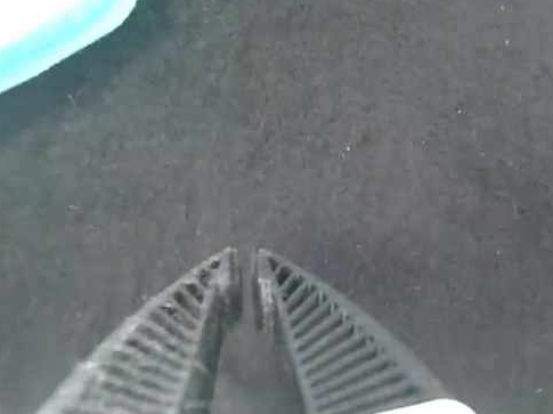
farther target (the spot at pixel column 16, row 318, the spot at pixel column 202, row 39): spot at pixel column 202, row 39
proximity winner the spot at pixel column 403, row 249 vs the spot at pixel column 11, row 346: spot at pixel column 11, row 346
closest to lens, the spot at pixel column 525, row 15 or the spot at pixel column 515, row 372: spot at pixel column 515, row 372
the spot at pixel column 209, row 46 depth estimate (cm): 18
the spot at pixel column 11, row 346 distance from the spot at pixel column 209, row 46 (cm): 11
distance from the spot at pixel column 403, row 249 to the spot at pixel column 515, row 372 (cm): 5
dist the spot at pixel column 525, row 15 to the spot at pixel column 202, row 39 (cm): 13
